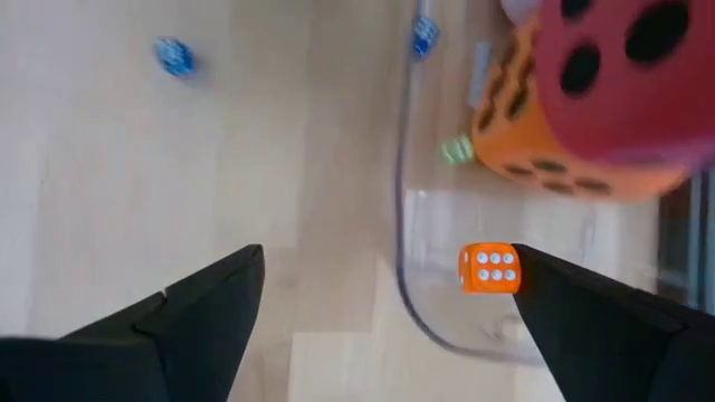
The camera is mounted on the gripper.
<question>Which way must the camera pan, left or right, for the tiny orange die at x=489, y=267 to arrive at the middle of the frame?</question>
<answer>Right</answer>
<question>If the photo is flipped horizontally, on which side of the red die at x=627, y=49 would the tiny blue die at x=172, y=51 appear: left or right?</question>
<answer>Right</answer>
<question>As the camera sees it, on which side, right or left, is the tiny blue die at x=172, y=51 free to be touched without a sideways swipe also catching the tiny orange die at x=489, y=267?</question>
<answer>Left</answer>
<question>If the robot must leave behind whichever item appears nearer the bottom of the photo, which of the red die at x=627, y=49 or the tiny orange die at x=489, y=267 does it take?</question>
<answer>The red die</answer>
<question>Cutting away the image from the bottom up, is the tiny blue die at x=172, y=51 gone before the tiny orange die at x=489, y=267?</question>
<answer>No</answer>
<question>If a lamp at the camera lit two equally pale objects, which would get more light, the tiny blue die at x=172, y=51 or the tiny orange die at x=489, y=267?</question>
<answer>The tiny orange die</answer>
